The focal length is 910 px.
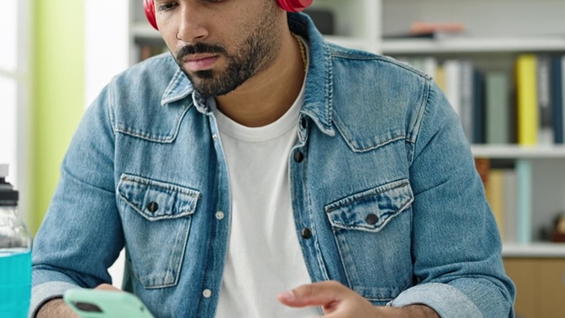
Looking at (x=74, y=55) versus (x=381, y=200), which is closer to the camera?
(x=381, y=200)

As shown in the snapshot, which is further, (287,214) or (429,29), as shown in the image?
(429,29)

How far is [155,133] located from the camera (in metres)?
1.47

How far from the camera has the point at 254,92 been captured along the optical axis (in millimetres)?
1495

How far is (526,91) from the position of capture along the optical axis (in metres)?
3.37

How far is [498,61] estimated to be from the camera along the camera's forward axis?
3610 mm

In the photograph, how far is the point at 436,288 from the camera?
1202 mm

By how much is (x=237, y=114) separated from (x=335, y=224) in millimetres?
260

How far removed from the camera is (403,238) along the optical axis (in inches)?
54.8

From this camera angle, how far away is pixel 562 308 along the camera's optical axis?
3306mm

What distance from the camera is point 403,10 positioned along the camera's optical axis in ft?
12.1

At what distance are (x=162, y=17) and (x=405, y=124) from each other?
1.36ft

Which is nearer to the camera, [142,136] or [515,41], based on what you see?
[142,136]

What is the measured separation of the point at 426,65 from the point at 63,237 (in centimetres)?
223

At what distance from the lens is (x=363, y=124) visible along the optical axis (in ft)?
4.72

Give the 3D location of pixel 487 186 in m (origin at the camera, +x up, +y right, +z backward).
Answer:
(-0.10, 0.76, -3.38)

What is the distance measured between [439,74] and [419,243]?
6.91ft

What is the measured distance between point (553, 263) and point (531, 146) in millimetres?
431

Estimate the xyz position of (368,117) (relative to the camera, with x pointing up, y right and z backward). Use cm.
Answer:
(7, 14, -144)

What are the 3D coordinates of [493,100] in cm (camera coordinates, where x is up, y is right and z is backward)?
(22, 78, -339)

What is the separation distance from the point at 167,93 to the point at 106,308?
0.67m
